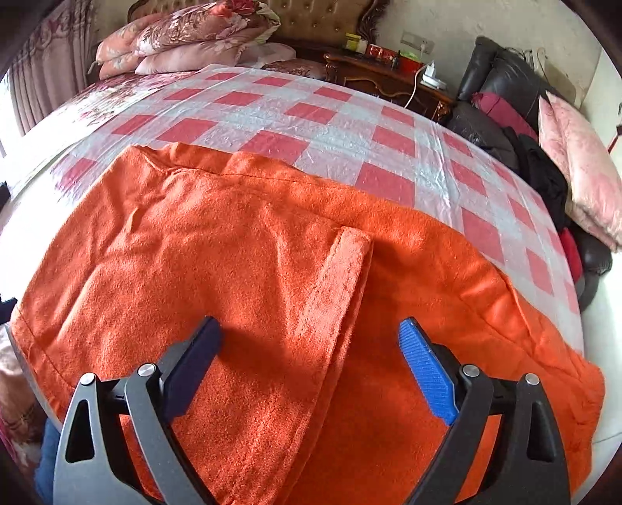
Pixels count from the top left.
[request] What's the extra depth of the red-checked plastic sheet @ (311, 117) beyond the spot at (201, 162), in mm?
[reply] Something like 106 millimeters.
[request] The spot at (156, 246) closer than the spot at (407, 188)?
[reply] Yep.
[request] Which is further off, the spot at (427, 117) or the spot at (388, 373)?
[reply] The spot at (427, 117) lies farther out.
[request] Measure the spot at (169, 318) to the spot at (201, 162), straight line. Answer in mm.
[reply] Straight line: 125 millimeters.
